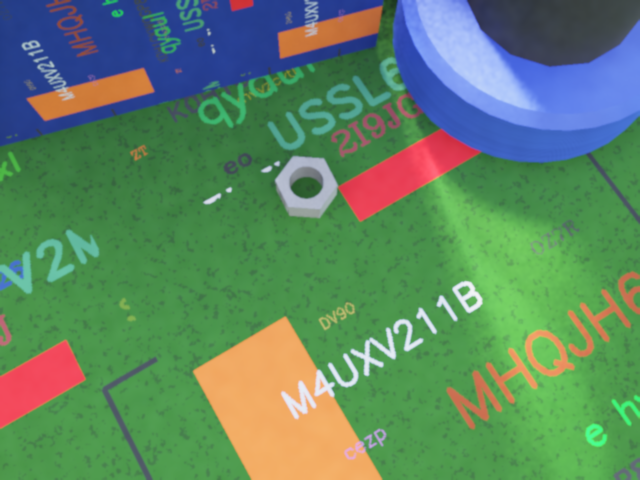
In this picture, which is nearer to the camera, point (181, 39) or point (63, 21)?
point (63, 21)

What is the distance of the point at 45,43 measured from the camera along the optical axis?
207 millimetres

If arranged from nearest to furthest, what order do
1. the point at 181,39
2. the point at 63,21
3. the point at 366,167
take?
1. the point at 63,21
2. the point at 181,39
3. the point at 366,167

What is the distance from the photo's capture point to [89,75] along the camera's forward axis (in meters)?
0.229

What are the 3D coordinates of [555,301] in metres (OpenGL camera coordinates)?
(0.083, -0.022, -0.241)

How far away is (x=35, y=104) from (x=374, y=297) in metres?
0.136

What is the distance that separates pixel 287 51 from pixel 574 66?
0.332 ft

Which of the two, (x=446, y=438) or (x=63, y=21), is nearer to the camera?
(x=63, y=21)

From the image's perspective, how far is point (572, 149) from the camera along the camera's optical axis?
243 mm

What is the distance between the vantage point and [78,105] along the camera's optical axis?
0.801ft

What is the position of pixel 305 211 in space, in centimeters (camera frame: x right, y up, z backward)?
(-0.5, 1.0, -24.2)

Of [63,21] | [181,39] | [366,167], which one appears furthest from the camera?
[366,167]

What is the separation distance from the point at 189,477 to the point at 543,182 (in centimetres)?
16.3

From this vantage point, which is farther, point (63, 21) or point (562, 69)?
point (562, 69)

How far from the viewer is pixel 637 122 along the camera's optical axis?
0.261 meters

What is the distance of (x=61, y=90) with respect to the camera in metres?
0.233

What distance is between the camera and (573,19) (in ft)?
0.666

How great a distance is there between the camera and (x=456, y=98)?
0.758 feet

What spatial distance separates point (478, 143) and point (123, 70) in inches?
5.04

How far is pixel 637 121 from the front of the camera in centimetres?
26.1

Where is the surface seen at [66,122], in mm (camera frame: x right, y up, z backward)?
(-94, 44, -252)

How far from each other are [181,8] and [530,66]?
11.6cm

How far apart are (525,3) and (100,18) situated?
0.128 metres
